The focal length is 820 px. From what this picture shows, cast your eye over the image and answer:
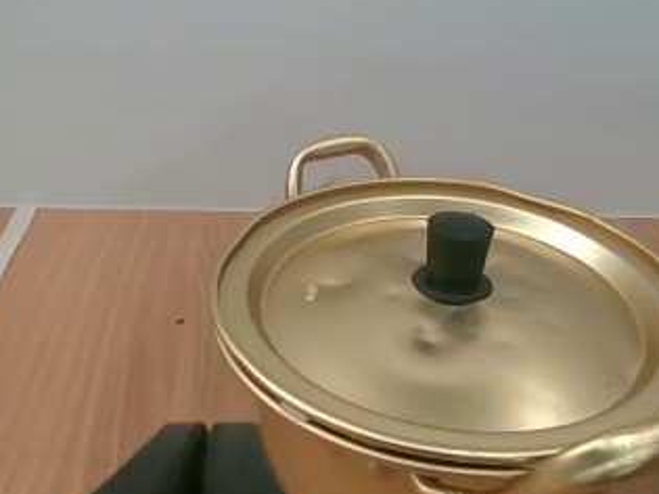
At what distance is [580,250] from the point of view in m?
0.326

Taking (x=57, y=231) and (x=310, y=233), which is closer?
(x=310, y=233)

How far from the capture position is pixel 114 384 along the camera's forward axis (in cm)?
35.2

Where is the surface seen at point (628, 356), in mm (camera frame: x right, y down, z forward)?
(97, 36, 268)

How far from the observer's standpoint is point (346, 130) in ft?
1.550

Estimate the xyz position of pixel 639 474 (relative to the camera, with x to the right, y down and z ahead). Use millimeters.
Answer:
(75, 55, 199)

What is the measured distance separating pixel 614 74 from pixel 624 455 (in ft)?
1.033

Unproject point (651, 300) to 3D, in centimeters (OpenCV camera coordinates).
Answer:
(11.4, 1.9, 29.2)

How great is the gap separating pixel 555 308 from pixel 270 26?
0.779 feet

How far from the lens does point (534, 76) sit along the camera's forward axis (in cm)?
46.1

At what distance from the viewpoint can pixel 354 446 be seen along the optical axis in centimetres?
22.8

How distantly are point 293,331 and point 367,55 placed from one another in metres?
0.225

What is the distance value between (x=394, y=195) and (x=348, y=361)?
113mm

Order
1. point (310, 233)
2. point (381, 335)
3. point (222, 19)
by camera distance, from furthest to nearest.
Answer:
1. point (222, 19)
2. point (310, 233)
3. point (381, 335)

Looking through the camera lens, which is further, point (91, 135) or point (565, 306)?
point (91, 135)

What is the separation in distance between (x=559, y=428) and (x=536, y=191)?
28.6 cm

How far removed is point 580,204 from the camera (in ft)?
1.654

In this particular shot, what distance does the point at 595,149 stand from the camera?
48.6cm

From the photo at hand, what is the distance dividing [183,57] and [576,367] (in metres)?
0.285

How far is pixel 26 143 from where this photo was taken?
467 mm

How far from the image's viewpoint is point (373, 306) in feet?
0.913

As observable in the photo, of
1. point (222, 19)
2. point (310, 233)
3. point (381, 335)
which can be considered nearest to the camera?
point (381, 335)
